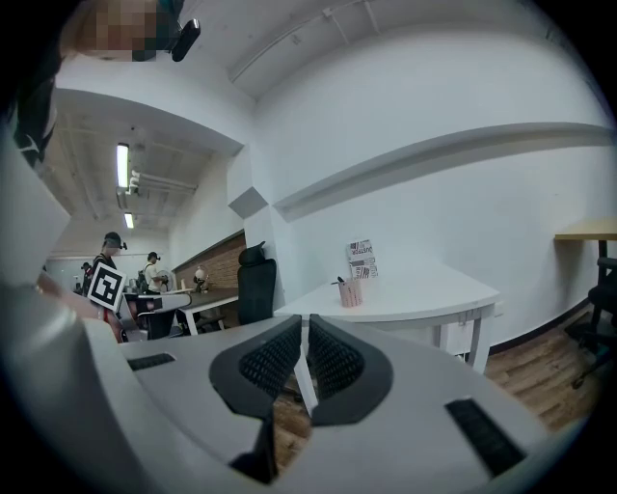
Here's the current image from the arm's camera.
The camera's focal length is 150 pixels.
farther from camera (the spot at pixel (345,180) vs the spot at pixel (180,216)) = the spot at pixel (180,216)
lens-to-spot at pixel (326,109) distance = 0.9 m
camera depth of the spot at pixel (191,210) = 2.8 m
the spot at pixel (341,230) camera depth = 1.1 m
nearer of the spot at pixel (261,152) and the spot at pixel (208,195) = the spot at pixel (261,152)
